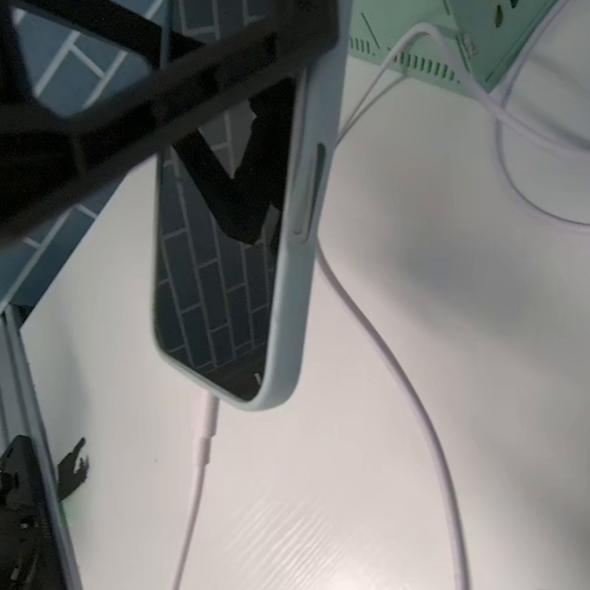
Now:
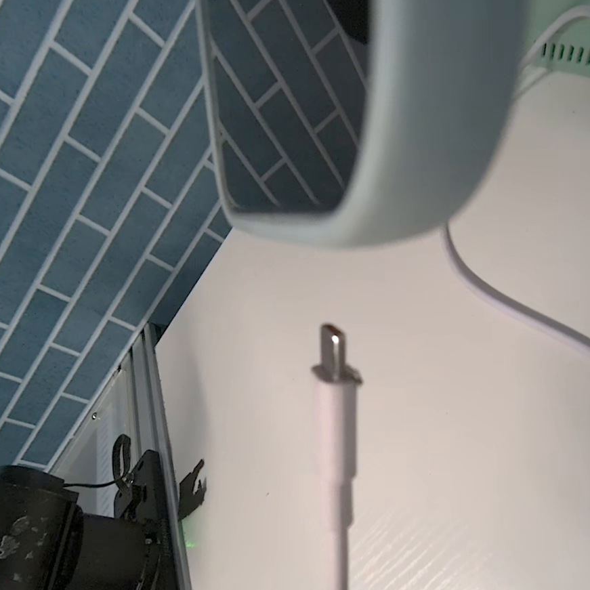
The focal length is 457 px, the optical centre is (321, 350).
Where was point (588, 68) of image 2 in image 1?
[429, 76]
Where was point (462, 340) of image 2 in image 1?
[333, 304]
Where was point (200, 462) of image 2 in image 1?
[81, 440]
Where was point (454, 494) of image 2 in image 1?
[327, 434]
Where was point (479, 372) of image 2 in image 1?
[346, 330]
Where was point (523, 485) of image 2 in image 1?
[381, 419]
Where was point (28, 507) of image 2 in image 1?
out of view
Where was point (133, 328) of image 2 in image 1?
out of view
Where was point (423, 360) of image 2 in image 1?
hidden
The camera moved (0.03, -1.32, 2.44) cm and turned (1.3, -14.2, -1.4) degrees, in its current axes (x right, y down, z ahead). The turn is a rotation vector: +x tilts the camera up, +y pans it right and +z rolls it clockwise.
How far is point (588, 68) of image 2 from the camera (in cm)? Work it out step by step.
Match in image 1: (429, 76)
Lens distortion: small, but non-square pixels can throw off triangulation
Estimated depth: about 23.0 cm
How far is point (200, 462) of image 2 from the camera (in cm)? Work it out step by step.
Match in image 1: (81, 440)
Lens distortion: small, but non-square pixels can throw off triangulation
Estimated depth: about 37.3 cm
